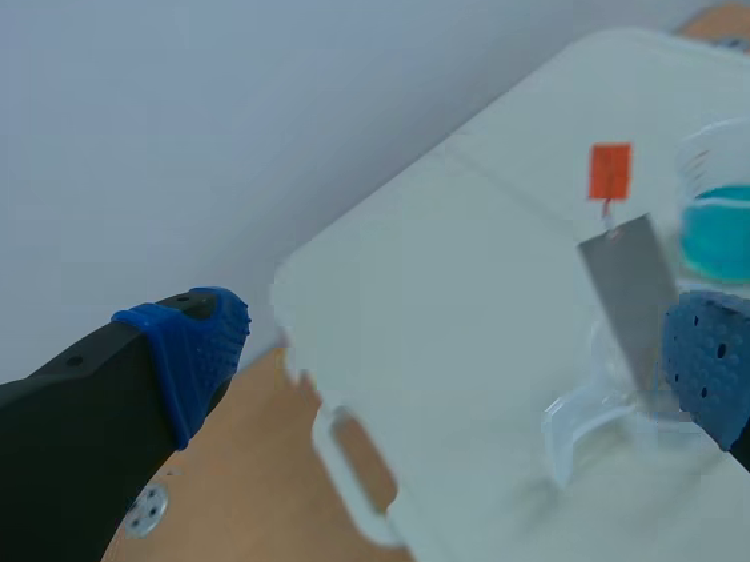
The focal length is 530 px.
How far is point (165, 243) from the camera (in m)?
0.67
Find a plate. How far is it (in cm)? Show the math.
Location: (632, 290)
Edges: (607, 319), (677, 289)
Span in pixels = √((677 − 607)² + (319 − 289)²) = 76 px
Actual span ≈ 4.6 cm
Distance from the camera = focal length × actual span ÷ span in pixels = 530 × 4.6 ÷ 76 = 32.1 cm
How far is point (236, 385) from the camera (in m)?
0.84
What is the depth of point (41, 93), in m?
0.52
